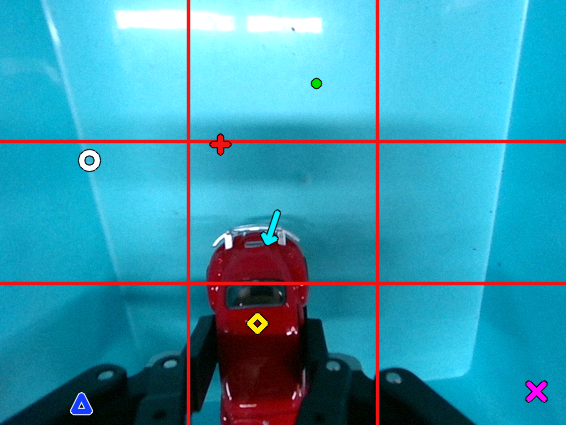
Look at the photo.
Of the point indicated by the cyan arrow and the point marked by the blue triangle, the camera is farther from the point indicated by the cyan arrow.
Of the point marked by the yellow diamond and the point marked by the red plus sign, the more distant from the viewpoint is the point marked by the red plus sign.
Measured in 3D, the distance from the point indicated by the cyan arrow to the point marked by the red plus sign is 6.0 cm.
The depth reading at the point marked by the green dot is 16.9 cm.
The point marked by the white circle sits 17.4 cm from the camera.
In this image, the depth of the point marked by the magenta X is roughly 17.9 cm.
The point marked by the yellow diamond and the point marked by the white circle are 12.1 cm apart.
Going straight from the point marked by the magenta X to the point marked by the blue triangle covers 21.2 cm.
